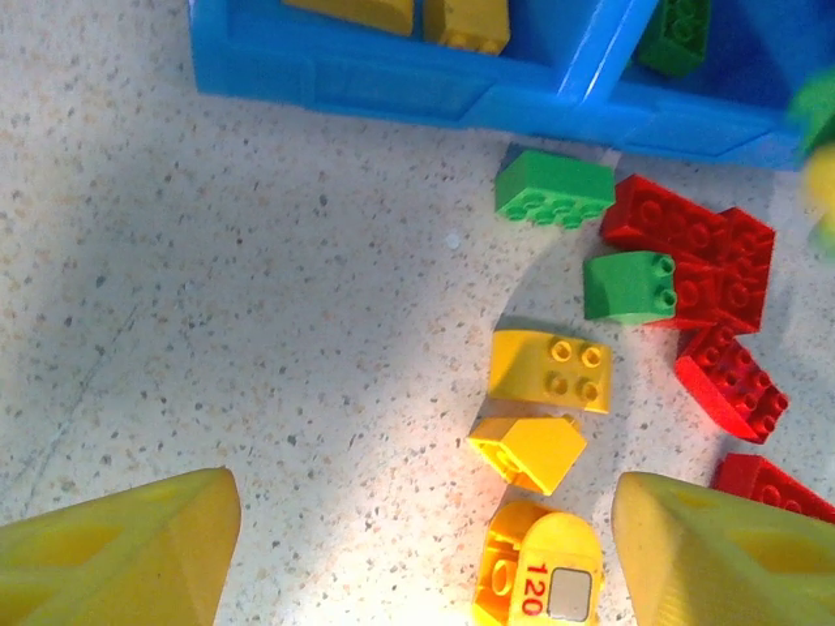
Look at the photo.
**Question:** Reading the scene right to left like a line of text, which comes first, the green brick seen at (543,188) or the red lego seen at (718,371)?
**Answer:** The red lego.

**Question:** If the yellow brick seen at (467,25) is to end up where the red lego seen at (718,371) is now, must it go left or right in the camera view?
**Answer:** Right.

**Question:** To bring the yellow brick seen at (467,25) horizontally closer to the green lego seen at (673,42), is moving it leftward in the image the wrong way?
**Answer:** Yes.

**Question:** From the camera's view, which side of the green lego seen at (673,42), right or left, is nearer to the gripper?
**Answer:** Left.

